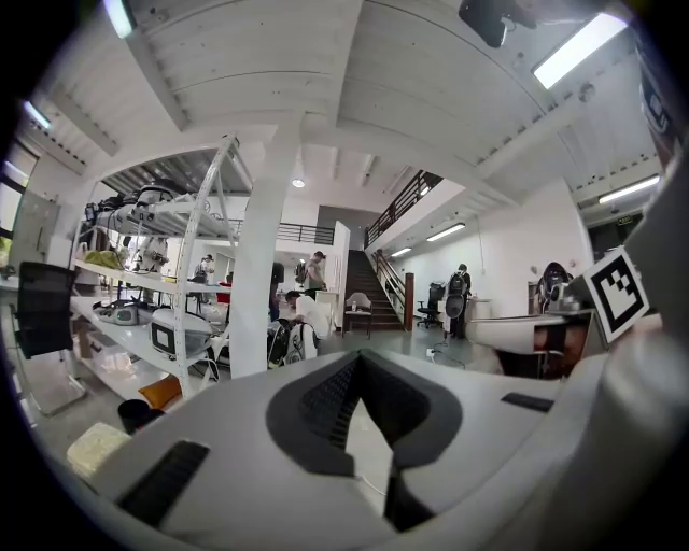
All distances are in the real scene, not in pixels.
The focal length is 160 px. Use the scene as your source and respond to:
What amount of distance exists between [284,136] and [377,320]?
3.311m

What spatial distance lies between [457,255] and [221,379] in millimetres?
4335

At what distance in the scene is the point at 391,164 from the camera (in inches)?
197.11

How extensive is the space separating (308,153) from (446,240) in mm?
5030

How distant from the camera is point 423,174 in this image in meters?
3.187

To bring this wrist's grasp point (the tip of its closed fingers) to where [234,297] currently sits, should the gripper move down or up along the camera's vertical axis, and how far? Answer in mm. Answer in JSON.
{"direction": "down", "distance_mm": 118}

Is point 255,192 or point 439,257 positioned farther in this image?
point 439,257

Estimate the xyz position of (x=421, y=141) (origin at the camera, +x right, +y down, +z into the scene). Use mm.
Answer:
(739, -1431, 1425)

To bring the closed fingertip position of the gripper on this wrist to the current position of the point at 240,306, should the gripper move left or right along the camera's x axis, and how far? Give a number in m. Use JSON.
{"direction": "left", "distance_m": 0.749}

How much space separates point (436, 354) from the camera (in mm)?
1791

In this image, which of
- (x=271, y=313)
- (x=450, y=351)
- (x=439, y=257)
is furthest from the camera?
(x=439, y=257)

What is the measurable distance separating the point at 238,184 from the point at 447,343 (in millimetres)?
3207

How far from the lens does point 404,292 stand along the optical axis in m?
3.522

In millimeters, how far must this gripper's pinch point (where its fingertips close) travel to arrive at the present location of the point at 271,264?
1251

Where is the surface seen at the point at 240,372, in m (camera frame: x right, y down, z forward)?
(-0.770, 0.691, 0.862)

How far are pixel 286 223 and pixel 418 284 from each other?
520.0 centimetres

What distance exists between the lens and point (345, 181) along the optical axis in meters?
6.161

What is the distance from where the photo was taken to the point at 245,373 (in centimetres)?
87.6

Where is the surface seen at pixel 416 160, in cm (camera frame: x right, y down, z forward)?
(67.1, -120.1, 149.9)

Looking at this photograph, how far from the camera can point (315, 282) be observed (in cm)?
299.4

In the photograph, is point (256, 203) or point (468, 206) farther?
point (468, 206)

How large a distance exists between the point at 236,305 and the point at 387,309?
10.477 ft

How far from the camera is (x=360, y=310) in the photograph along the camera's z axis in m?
2.689

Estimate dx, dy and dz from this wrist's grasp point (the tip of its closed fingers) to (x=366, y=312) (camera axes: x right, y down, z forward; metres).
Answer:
(0.192, 0.610, 2.437)

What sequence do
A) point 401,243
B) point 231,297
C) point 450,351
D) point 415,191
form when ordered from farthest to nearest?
point 401,243 → point 415,191 → point 450,351 → point 231,297

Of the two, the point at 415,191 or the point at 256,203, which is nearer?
the point at 256,203

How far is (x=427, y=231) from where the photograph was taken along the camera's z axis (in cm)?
380.5
